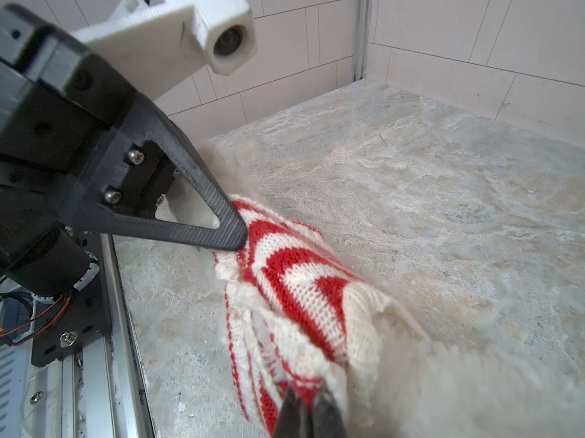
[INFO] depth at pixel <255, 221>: 133 mm
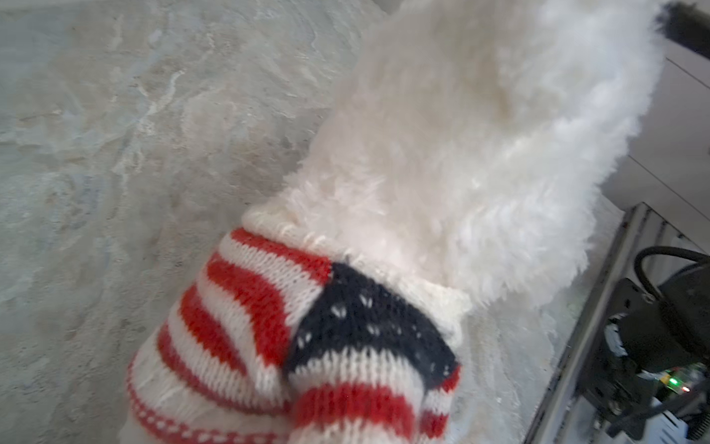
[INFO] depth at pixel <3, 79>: 350 mm
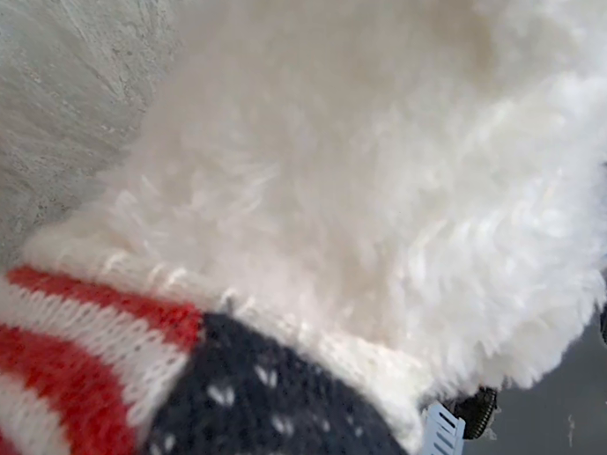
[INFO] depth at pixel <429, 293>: 97 mm
